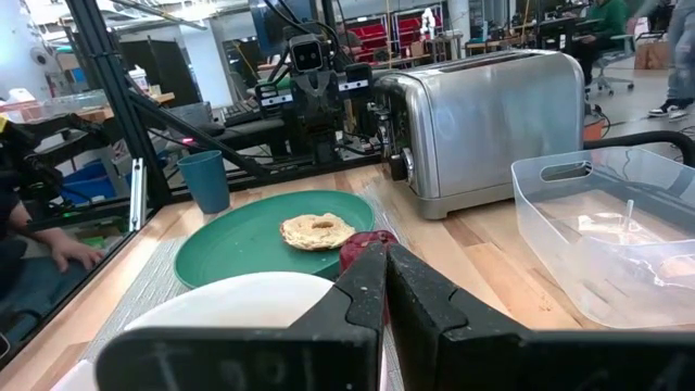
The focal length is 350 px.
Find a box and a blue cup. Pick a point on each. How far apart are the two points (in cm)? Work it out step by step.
Box: pixel (604, 199), depth ≈ 45.1 cm
Blue cup: pixel (201, 166), depth ≈ 62.6 cm
Offset across the image ≈ 59.7 cm
Depth offset = 62.6 − 45.1 = 17.5 cm
Total distance = √(offset across the image² + depth offset²) = √(59.7² + 17.5²) = 62.2 cm
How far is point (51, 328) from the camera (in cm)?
41.0
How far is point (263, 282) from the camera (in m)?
0.263
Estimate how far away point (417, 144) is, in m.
0.456
